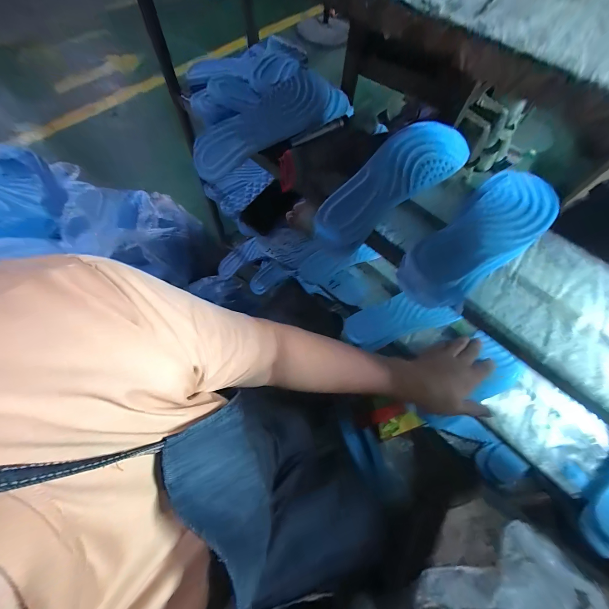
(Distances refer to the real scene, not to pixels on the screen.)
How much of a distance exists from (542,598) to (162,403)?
1.474ft

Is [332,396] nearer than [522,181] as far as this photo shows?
No

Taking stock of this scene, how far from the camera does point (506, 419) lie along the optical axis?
439 millimetres

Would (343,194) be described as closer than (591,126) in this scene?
Yes

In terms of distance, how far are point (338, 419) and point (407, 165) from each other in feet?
1.441

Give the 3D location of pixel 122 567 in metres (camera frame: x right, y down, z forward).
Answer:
(-0.105, 0.151, 0.150)

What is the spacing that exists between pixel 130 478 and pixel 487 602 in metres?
0.424

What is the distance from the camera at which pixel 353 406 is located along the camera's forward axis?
19.98 inches

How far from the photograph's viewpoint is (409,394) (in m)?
0.375

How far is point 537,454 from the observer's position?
0.418 meters

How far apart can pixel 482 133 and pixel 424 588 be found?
0.811 metres

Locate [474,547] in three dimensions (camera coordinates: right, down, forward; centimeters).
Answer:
(22.9, 32.7, 35.2)

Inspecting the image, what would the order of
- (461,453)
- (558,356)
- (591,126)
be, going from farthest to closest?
1. (591,126)
2. (461,453)
3. (558,356)

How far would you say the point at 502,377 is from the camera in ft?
1.429

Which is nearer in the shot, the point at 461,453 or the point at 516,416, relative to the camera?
the point at 516,416

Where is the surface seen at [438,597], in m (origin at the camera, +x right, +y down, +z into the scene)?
(0.163, 0.356, 0.317)

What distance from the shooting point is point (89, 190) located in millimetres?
890

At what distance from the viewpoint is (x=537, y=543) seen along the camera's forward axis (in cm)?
31.9

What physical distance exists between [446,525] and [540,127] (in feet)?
6.173

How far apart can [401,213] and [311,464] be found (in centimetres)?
43.5

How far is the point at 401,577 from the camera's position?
357 mm

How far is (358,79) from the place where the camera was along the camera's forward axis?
410 millimetres

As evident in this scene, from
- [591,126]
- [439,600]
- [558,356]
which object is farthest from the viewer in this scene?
[591,126]
